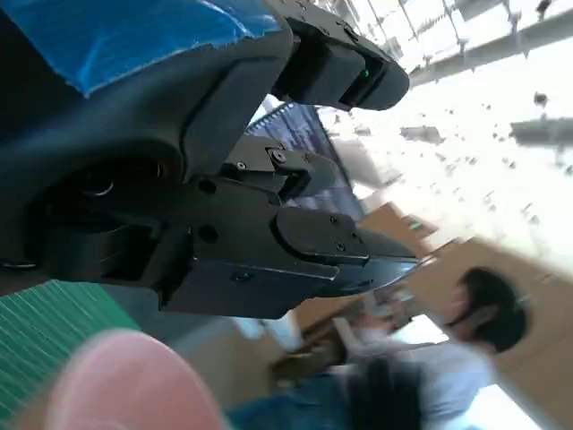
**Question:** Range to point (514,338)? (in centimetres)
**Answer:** The depth is 92.3 centimetres.

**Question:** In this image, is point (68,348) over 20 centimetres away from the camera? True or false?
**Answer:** True

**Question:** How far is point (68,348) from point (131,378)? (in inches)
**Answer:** That's roughly 3.4 inches.

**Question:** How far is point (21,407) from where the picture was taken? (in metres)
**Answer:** The camera is 0.254 metres from point (21,407).

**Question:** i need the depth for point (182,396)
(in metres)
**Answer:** Somewhere near 0.322 metres.

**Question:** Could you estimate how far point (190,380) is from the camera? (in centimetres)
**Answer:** It's roughly 32.1 centimetres from the lens.

